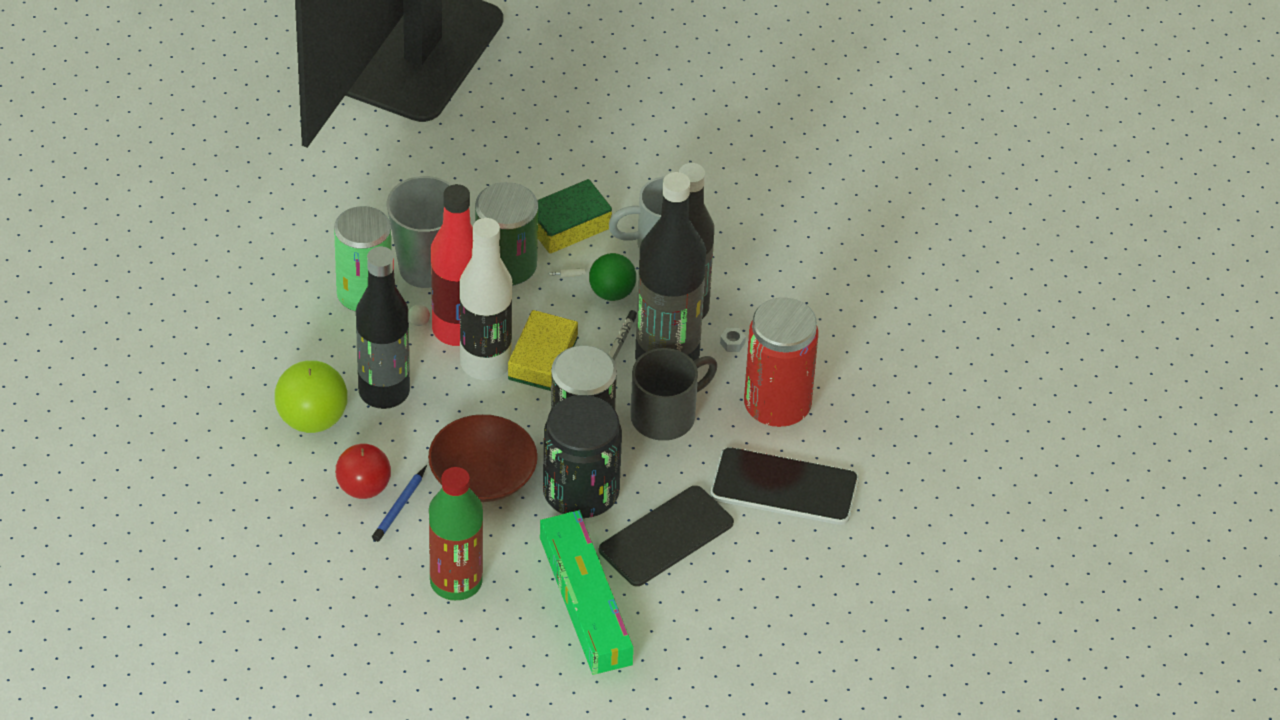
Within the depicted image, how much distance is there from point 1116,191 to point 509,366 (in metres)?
0.80

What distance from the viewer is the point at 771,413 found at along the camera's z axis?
4.78 m

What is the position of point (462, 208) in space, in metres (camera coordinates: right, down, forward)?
(-0.201, -0.172, 4.713)

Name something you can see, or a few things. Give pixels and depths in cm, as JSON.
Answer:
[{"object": "cup", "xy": [416, 225], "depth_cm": 493.5}, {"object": "nut", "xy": [732, 344], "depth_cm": 486.7}]

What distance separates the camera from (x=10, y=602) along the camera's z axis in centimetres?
460.9

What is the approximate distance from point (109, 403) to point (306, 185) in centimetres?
40.6

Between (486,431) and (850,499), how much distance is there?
424 mm

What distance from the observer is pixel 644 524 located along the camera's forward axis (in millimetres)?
4697

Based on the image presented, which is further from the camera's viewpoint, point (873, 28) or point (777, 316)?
point (873, 28)

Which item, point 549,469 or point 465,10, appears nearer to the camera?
point 549,469

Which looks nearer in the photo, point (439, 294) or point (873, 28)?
point (439, 294)

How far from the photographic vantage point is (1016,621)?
4.63 meters

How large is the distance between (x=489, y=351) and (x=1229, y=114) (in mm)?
1015

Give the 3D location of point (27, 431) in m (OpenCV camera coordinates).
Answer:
(-0.703, 0.082, 4.768)

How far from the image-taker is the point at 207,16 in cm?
520.9

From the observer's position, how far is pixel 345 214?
4835 millimetres

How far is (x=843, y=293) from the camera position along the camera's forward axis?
4.94m

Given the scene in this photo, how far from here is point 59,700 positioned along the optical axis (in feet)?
14.85
